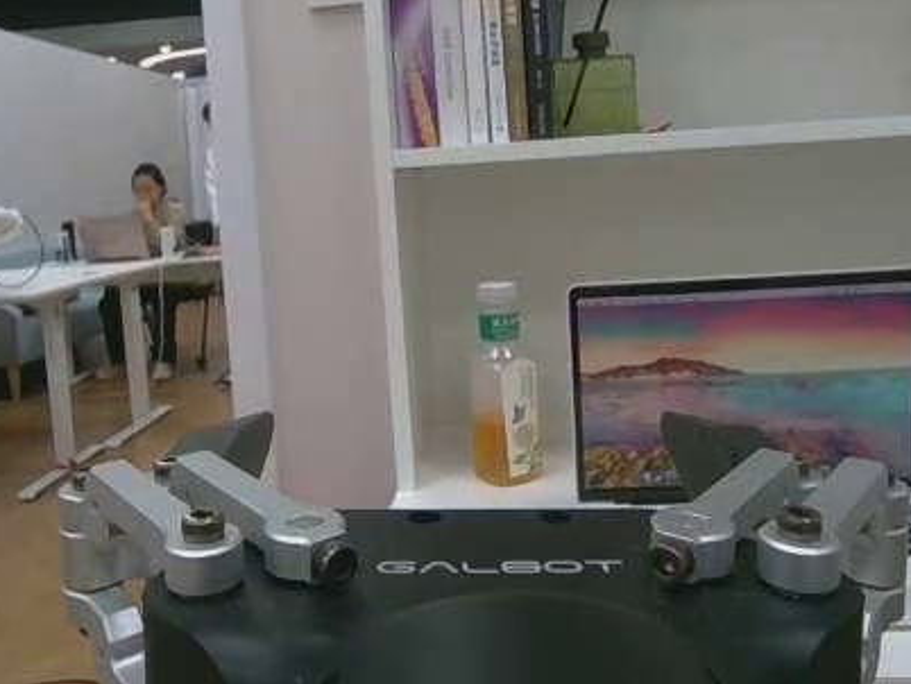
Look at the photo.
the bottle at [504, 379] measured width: 6 cm
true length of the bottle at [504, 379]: 21 cm
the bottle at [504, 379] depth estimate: 89 cm
